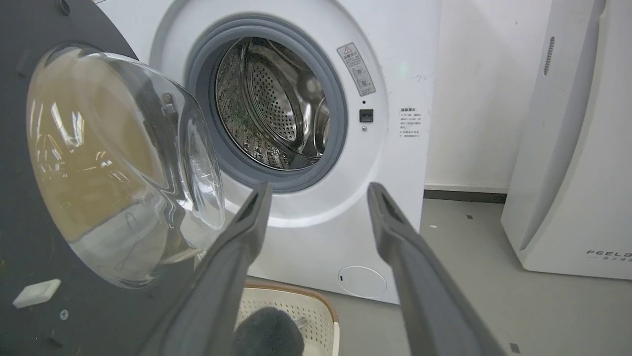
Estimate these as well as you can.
Q1. Estimate how far from the lens the spot at pixel (x=256, y=30) is. Report lengths in centimeters. Format: JSON
A1. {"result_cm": 38.5}

Q2. Estimate how far from the lens the spot at pixel (x=471, y=150) is. Report lengths in centimeters. Format: JSON
A2. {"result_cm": 82.9}

Q3. Estimate how far from the lens the spot at pixel (x=457, y=258) is. Report lengths in centimeters. Format: JSON
A3. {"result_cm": 69.8}

Q4. Estimate how far from the lens the spot at pixel (x=279, y=289) is. Report lengths in centimeters. Format: JSON
A4. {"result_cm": 50.9}

Q5. Estimate how far from the lens the spot at pixel (x=290, y=115) is. Report lengths in centimeters. Format: JSON
A5. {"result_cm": 84.9}

Q6. Estimate how far from the lens the spot at pixel (x=335, y=28) is. Report lengths in centimeters. Format: JSON
A6. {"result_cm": 35.3}

